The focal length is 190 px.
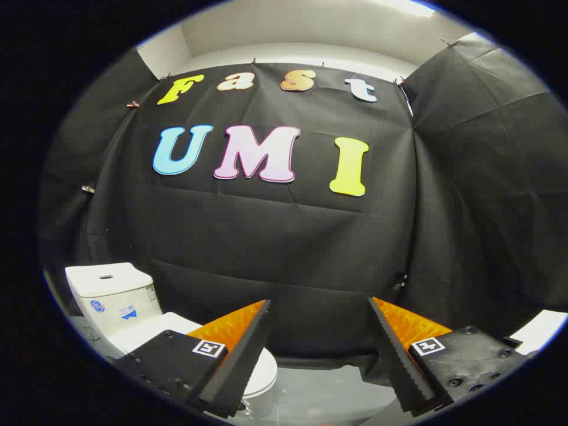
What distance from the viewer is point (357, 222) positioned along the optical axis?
0.875 metres

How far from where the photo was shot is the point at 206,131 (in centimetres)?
89.8

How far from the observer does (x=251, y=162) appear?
2.849 feet

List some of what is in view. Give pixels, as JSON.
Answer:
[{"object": "small square marker", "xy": [208, 348]}, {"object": "grey floor", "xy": [328, 390]}, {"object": "white toilet", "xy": [115, 307]}, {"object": "pale ceiling", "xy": [316, 29]}, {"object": "toilet lid", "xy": [260, 370]}]

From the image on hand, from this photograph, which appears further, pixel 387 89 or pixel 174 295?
pixel 387 89

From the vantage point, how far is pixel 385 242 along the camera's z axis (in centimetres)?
88.1

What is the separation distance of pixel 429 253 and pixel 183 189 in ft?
4.356

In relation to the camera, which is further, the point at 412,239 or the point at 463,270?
the point at 412,239

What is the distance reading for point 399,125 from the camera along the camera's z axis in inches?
41.81

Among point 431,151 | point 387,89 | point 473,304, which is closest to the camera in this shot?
point 473,304

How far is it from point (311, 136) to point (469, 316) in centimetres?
140.5

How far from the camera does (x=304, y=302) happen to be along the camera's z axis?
76.8cm

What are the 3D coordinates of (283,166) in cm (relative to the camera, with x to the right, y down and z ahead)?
(-1.0, -24.6, 87.9)

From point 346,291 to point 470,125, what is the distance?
4.005 feet

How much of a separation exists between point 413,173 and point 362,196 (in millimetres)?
473

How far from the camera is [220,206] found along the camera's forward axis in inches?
32.44

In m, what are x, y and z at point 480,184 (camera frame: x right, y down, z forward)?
(0.941, -0.181, 0.569)

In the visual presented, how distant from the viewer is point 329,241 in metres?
0.836
